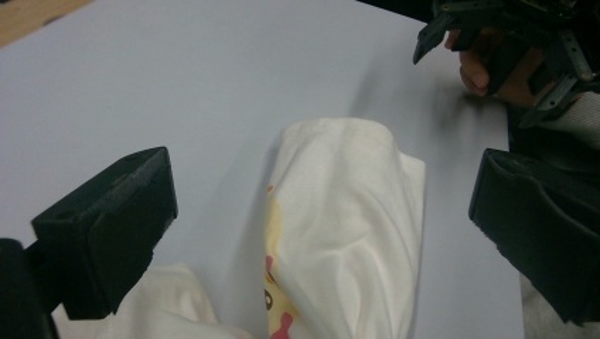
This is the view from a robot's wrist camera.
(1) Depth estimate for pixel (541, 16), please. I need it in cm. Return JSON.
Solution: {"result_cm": 23.6}
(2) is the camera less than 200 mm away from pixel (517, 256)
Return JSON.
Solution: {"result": true}
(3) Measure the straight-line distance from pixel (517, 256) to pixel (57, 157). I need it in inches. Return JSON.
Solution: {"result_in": 11.6}
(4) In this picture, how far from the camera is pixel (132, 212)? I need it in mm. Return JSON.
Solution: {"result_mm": 69}
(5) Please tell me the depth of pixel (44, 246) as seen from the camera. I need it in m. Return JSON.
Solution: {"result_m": 0.056}
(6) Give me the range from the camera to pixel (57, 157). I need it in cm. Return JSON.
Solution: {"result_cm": 23.8}
